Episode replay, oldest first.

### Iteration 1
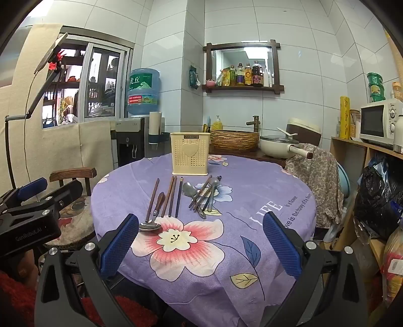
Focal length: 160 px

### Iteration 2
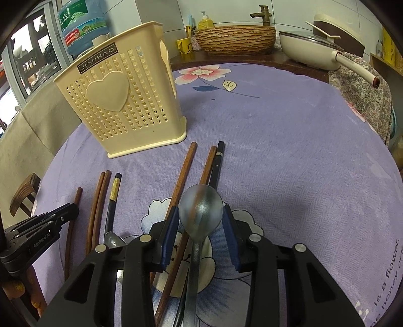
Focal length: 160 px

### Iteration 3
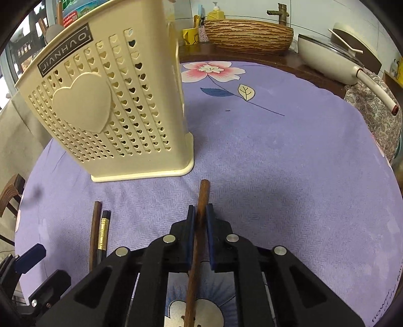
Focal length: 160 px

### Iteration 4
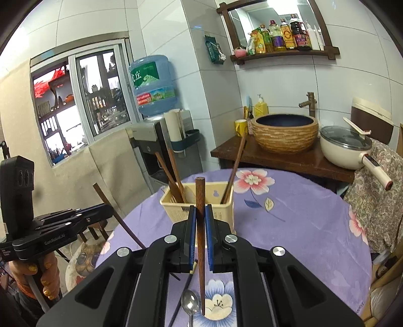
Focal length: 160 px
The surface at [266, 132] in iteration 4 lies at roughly 66.6 cm from the camera.

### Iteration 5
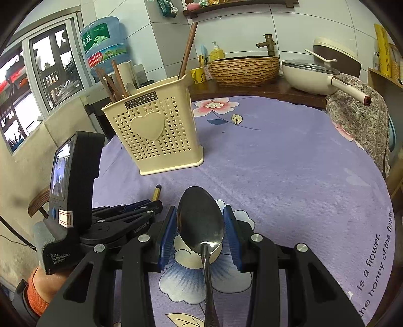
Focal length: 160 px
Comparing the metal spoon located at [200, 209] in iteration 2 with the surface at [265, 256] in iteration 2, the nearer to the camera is the surface at [265, 256] in iteration 2.

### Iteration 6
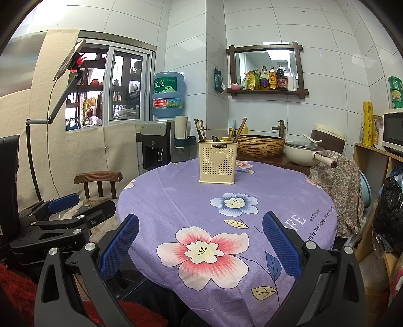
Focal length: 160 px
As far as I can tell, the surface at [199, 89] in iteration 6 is 115.4 cm from the camera.
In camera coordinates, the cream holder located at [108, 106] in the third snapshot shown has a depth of 8.2 cm.
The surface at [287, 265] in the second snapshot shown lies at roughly 6.0 cm from the camera.
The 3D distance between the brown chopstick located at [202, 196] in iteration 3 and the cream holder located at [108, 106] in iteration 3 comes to 10.4 cm.
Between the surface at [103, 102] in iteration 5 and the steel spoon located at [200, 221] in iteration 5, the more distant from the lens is the surface at [103, 102] in iteration 5.
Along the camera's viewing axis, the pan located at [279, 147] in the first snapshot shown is 85.8 cm out.
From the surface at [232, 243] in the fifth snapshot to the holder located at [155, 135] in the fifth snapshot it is 20.5 cm.
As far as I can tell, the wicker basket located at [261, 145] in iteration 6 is 97.3 cm from the camera.
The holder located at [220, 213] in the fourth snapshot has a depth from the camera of 27.3 cm.
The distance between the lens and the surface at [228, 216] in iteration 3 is 12.5 cm.
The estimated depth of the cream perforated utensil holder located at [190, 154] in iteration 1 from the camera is 55.7 cm.
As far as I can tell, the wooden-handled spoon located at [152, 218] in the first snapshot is 29.9 cm from the camera.
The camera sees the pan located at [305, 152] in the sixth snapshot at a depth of 77.3 cm.
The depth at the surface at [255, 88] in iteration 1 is 118.4 cm.
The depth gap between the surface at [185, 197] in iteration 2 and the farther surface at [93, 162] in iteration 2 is 9.4 cm.
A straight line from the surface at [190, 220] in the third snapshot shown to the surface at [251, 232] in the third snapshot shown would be 5.3 cm long.
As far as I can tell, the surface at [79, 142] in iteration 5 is 9.0 cm from the camera.
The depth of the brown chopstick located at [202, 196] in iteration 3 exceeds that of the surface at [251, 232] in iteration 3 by 2.0 cm.
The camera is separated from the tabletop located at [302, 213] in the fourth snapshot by 35.4 cm.
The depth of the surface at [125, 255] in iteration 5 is 6.2 cm.
